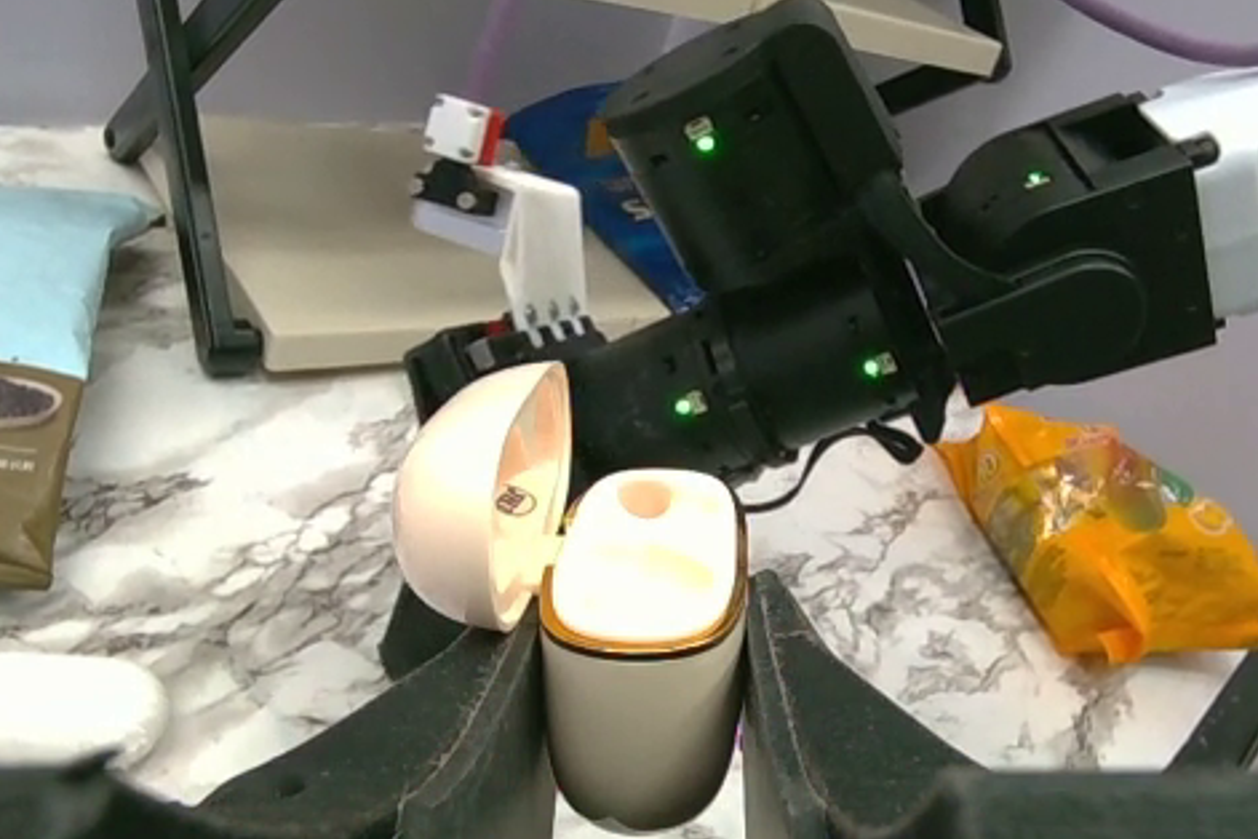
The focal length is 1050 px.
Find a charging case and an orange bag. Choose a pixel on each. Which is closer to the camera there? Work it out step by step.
Charging case: pixel (634, 570), depth ~ 11.9 cm
Orange bag: pixel (1133, 567), depth ~ 58.1 cm
Compare the depths: 11.9 < 58.1
Closer: charging case
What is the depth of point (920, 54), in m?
0.659
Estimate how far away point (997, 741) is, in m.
0.520
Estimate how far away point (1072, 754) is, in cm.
53.3
